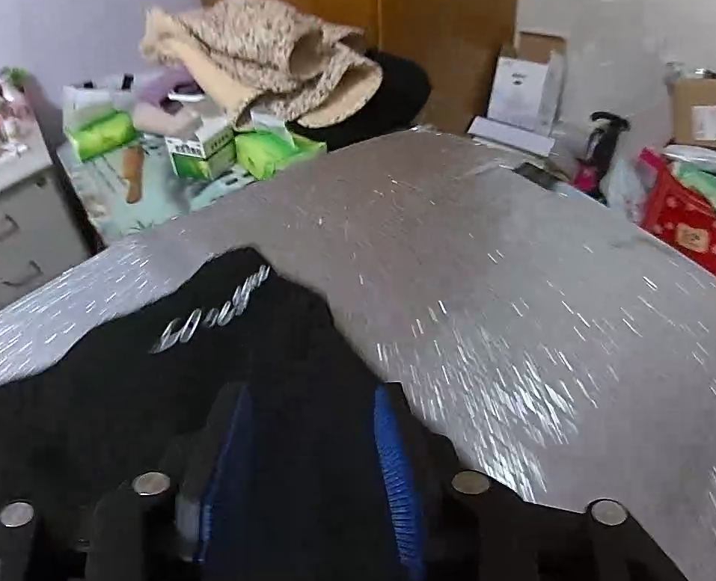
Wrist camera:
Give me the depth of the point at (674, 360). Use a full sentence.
Along the camera's viewing axis, the point at (674, 360) is 28.3 centimeters out.

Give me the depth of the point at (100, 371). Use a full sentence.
Along the camera's viewing axis, the point at (100, 371) is 25.5 centimeters out.

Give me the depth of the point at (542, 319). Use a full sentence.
Along the camera's viewing axis, the point at (542, 319) is 31.8 centimeters out.

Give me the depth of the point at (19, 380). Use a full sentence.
Along the camera's viewing axis, the point at (19, 380) is 25.7 centimeters out.

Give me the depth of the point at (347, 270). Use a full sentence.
Along the camera's viewing axis, the point at (347, 270) is 36.0 centimeters out.

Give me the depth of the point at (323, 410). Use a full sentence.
Along the camera's viewing axis, the point at (323, 410) is 23.8 centimeters out.

